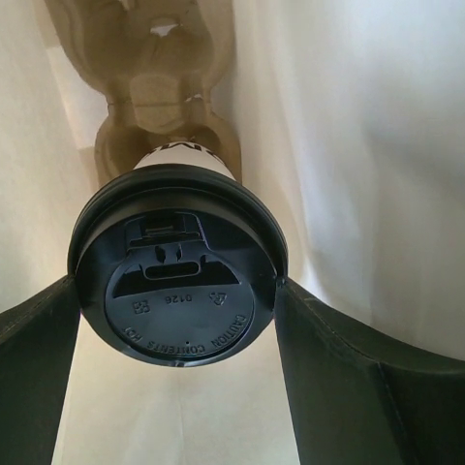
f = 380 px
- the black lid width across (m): 0.08
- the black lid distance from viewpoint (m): 0.13
